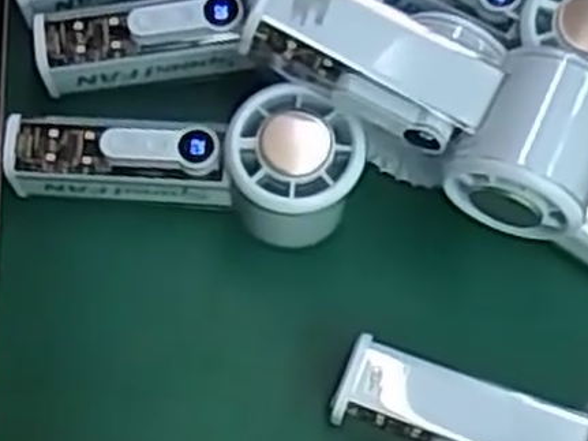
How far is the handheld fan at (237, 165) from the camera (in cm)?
44.2
